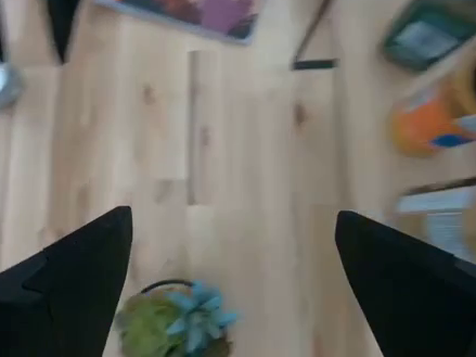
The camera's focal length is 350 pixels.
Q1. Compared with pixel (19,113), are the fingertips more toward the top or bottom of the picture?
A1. Bottom

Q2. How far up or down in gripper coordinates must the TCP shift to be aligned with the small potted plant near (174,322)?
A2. Down 19.1 cm

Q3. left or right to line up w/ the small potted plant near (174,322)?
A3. Left

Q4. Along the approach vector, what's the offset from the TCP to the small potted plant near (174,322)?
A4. 15.3 cm

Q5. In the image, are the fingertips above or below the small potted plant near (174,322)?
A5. Above

